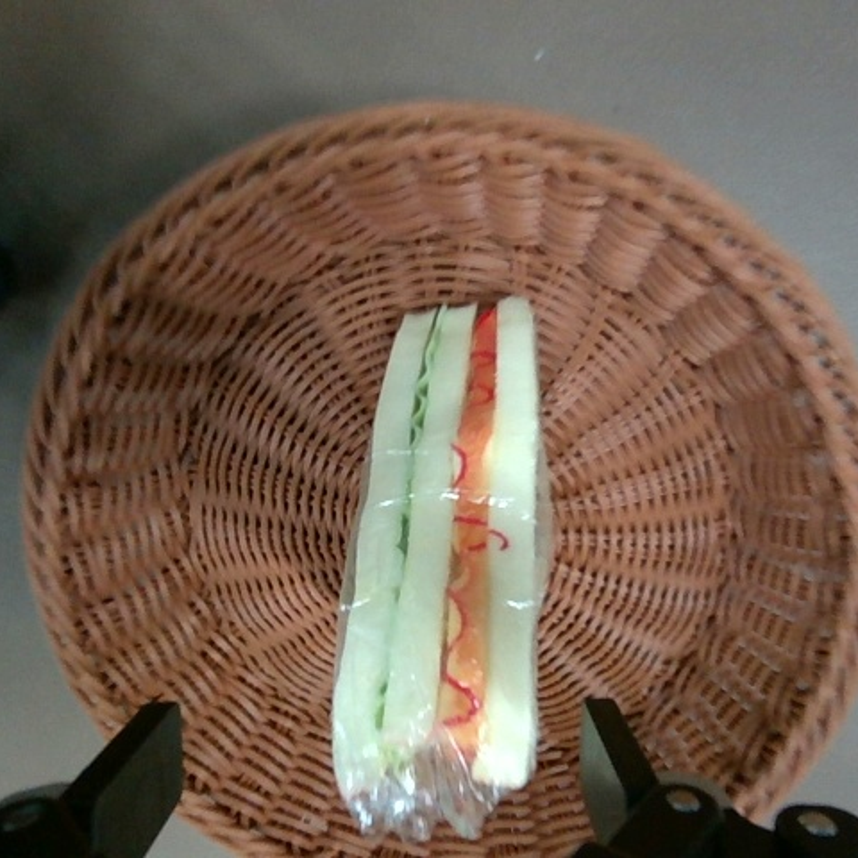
Where does the basket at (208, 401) sit, left or right, with respect to the gripper?
left
Check the wrist cam and decide if the hand goes up or down to aim at the basket.
up
Depth of the basket from the viewer?
262 millimeters
